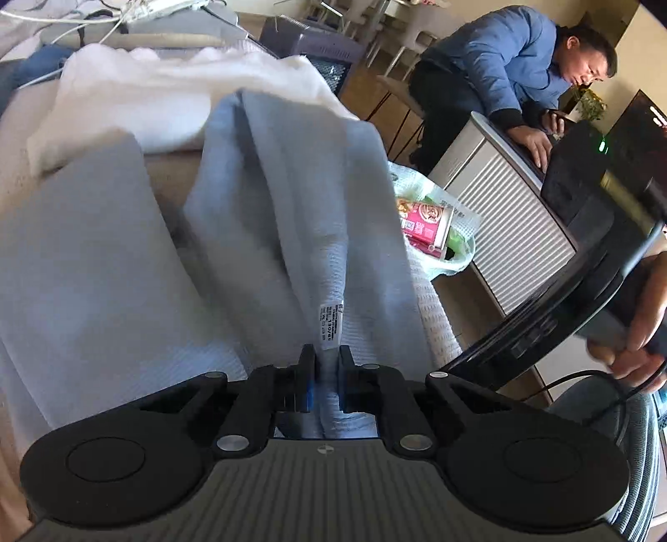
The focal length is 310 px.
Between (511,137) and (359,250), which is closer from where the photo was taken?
(359,250)

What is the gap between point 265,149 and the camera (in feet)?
0.560

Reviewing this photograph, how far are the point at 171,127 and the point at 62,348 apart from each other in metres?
0.186

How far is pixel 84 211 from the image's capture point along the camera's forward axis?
0.449ft

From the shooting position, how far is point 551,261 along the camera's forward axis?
0.519 m

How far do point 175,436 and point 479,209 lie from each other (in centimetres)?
71.2

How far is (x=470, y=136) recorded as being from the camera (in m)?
0.618

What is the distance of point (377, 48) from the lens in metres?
2.094

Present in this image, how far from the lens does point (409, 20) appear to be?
1.701 meters

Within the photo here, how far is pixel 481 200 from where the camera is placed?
624mm

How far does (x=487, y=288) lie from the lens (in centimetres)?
66.5

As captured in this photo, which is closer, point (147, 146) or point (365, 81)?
point (147, 146)

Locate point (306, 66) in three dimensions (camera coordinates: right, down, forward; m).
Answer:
(-0.026, -0.261, 0.317)

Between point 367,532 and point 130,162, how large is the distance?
213 mm

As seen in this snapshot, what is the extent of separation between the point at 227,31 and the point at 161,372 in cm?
54.2

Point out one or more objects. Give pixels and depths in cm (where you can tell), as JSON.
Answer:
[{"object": "pale textured bed cover", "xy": [434, 321]}, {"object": "white care label", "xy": [327, 323], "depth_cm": 14.6}, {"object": "white garment", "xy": [175, 96], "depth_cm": 21.3}, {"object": "grey cabinet", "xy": [509, 225], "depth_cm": 58.1}, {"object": "blue jacket", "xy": [513, 71], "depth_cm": 70.5}, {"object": "light blue garment", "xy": [300, 200], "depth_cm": 16.3}]

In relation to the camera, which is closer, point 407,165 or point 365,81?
point 407,165

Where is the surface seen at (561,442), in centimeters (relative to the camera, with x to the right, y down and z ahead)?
(5.4, 3.8, 5.0)
